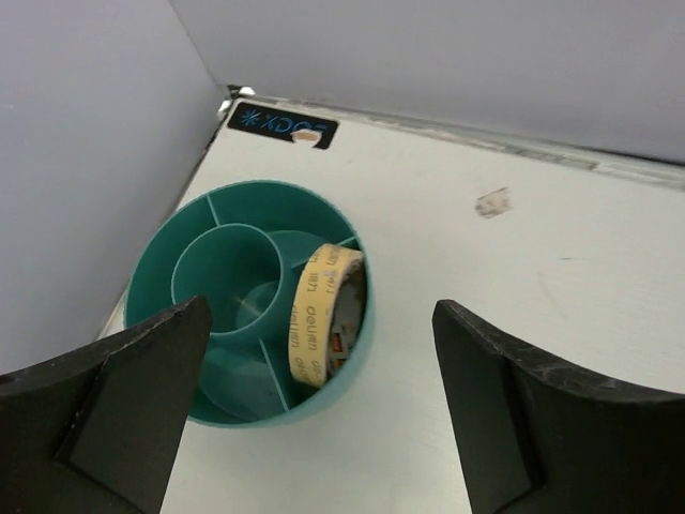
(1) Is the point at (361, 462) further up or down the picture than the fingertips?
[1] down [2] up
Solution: 1
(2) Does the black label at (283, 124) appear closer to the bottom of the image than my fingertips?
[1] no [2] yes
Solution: 1
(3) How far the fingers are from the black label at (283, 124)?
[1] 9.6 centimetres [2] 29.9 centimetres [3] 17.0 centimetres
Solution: 2
